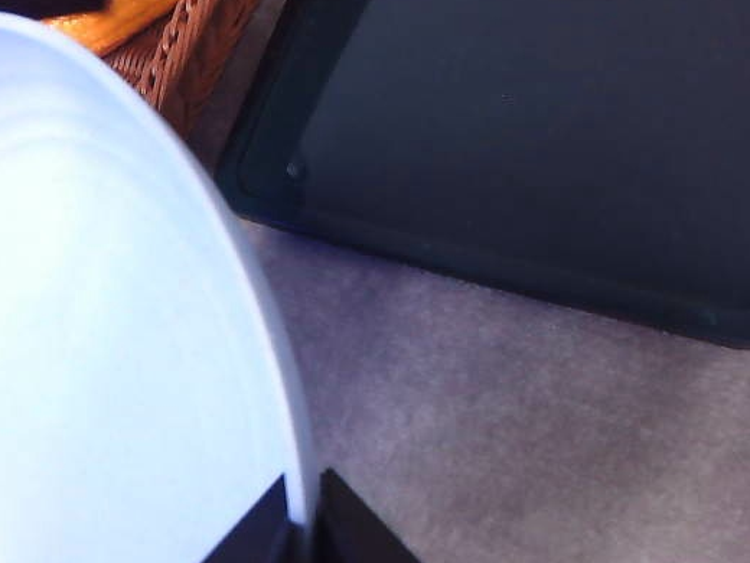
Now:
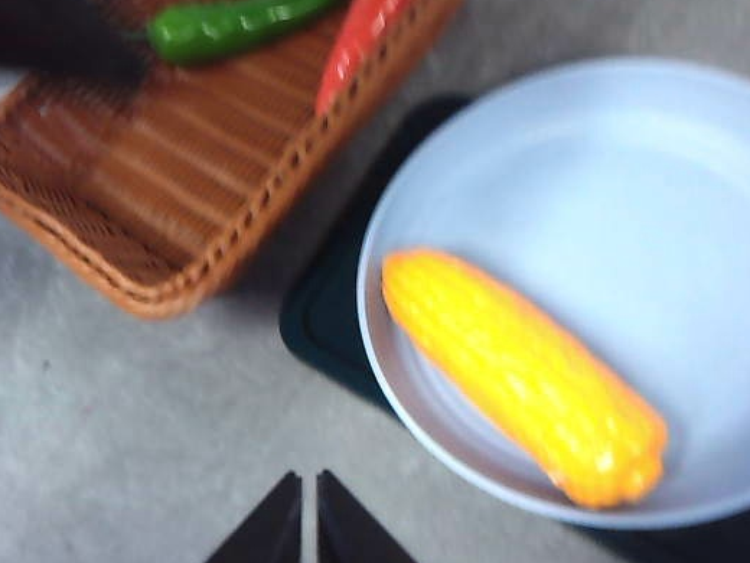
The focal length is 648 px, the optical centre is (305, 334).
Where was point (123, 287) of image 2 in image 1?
hidden
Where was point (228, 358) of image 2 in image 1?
hidden
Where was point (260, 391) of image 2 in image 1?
hidden
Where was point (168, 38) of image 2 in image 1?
out of view
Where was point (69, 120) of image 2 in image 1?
hidden
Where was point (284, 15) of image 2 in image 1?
out of view
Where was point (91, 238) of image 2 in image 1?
hidden
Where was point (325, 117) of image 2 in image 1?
out of view
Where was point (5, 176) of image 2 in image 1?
out of view
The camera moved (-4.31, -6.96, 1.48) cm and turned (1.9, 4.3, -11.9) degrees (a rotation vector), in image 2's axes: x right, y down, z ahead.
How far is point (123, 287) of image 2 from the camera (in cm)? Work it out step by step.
Same point in image 1: hidden, so can't triangulate
Depth by eye ~ 28.9 cm
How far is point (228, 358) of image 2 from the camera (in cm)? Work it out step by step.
Same point in image 1: hidden, so can't triangulate
Depth by eye ~ 33.3 cm
